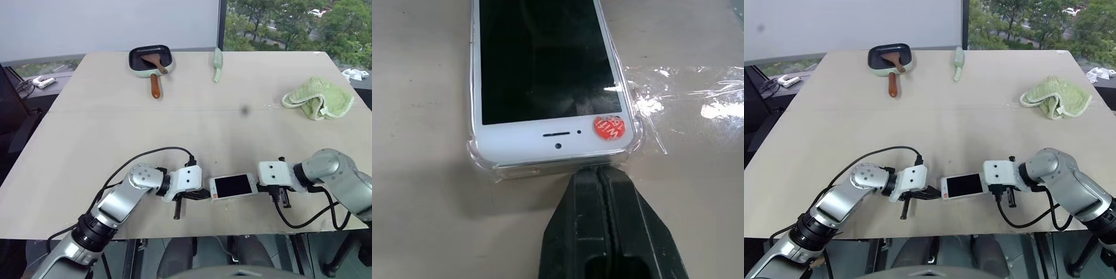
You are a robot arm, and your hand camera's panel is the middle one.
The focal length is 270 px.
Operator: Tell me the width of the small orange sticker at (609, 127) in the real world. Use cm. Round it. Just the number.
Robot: 1
